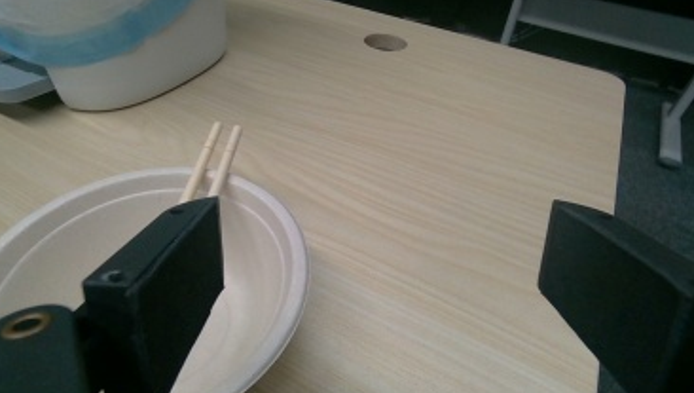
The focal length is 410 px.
Which is closer to where the photo was taken from, the spot at pixel (219, 359) or the spot at pixel (457, 287)?
[A] the spot at pixel (457, 287)
[B] the spot at pixel (219, 359)

B

Which is closer to where the photo was taken from, the spot at pixel (541, 18) or the spot at pixel (291, 238)?
[A] the spot at pixel (541, 18)
[B] the spot at pixel (291, 238)

B

Which is closer to where the photo was taken from, the bowl at pixel (78, 253) or the spot at pixel (4, 31)?
[A] the spot at pixel (4, 31)
[B] the bowl at pixel (78, 253)

B

Which is closer to where the photo was taken from, the spot at pixel (44, 171) or the chopsticks at pixel (228, 160)?
[A] the chopsticks at pixel (228, 160)
[B] the spot at pixel (44, 171)

A

